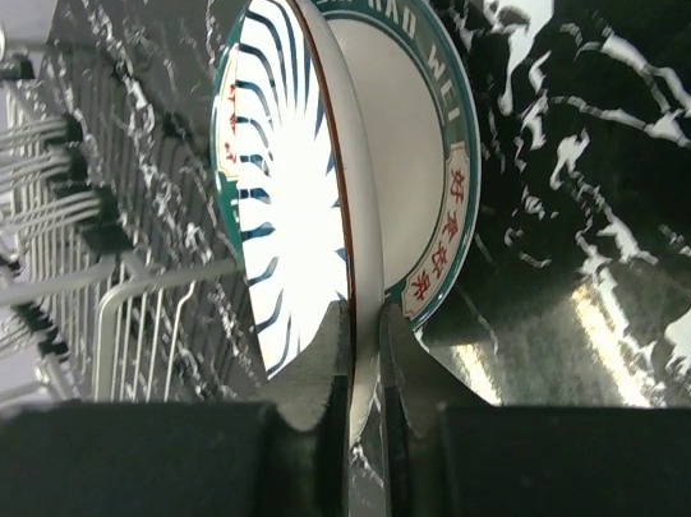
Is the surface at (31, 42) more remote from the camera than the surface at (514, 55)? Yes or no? Yes
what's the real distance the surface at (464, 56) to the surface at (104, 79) Approx. 409mm
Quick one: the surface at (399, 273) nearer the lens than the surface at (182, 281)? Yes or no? Yes
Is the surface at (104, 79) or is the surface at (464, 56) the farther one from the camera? The surface at (104, 79)
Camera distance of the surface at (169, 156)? Approx. 427mm
